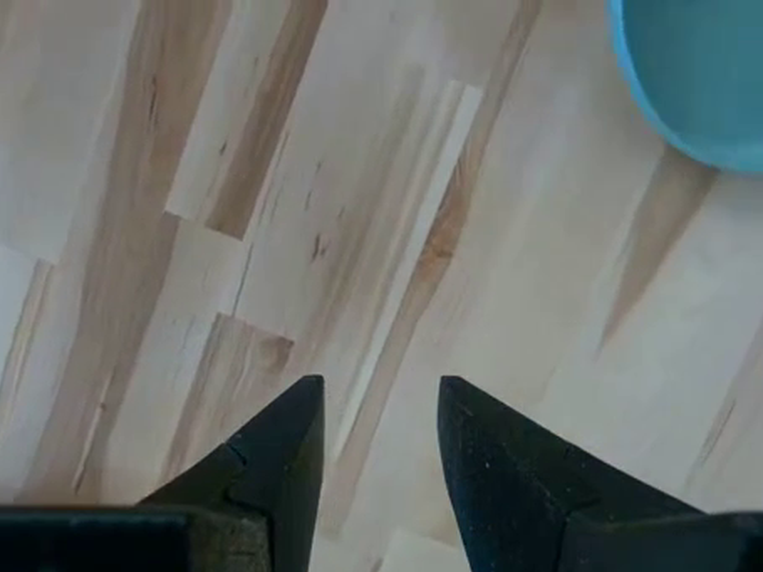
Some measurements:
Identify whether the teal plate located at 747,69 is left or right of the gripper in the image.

Right

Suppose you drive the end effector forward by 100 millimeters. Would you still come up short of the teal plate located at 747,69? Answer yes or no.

Yes

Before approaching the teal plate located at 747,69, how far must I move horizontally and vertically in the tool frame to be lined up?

Right 187 millimeters; up 75 millimeters

